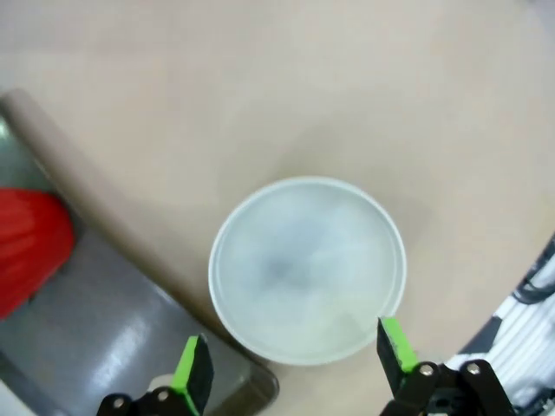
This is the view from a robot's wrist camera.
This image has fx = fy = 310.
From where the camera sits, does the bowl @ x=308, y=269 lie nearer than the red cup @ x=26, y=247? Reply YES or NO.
NO
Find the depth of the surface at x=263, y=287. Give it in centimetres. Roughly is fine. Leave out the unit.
22
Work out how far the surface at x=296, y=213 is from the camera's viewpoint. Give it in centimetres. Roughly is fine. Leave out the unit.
21
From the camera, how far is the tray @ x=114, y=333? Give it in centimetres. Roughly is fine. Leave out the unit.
23
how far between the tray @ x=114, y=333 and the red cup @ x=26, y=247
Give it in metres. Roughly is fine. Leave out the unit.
0.12
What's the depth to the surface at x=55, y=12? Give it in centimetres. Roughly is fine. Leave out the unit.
16
